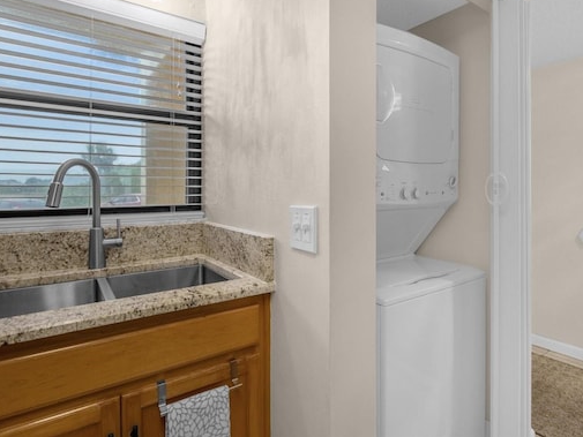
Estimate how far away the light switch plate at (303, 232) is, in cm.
114.4
